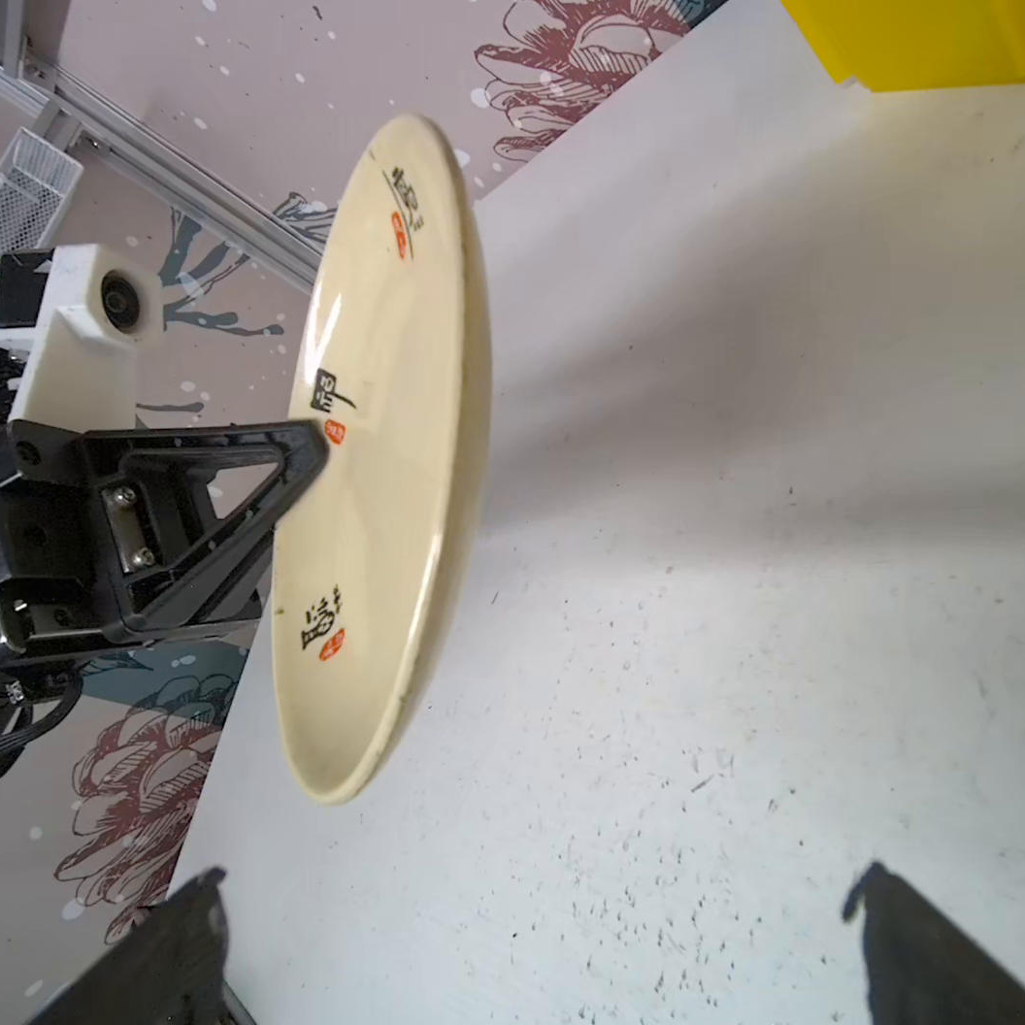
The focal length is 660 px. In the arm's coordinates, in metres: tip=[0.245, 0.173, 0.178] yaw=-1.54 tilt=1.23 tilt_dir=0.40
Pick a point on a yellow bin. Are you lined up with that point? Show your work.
Yellow bin: pixel (901, 23)
Going straight down, the gripper lands at: (961, 971)
Gap right in the image ~ 0.101 m (as if seen from straight overhead; perspective puts the point's pixel left of the landing spot)
Gap up in the image ~ 0.316 m
Image right, in the arm's axes = (cos(yaw), sin(yaw)) = (cos(-1.54), sin(-1.54)) = (0.031, -1.000)
Image up, in the arm's axes = (-sin(yaw), cos(yaw)) = (1.000, 0.031)
Move = gap right * image right + gap up * image up = 0.101 * (0.031, -1.000) + 0.316 * (1.000, 0.031) = (0.319, -0.091) m
New position = tip + move = (0.245, 0.173) + (0.319, -0.091) = (0.564, 0.082) m
Distance to move = sqrt(0.319**2 + (-0.091)**2) = 0.332 m
Lined up (within 0.02 m)? 0.332 >= 0.02, so no
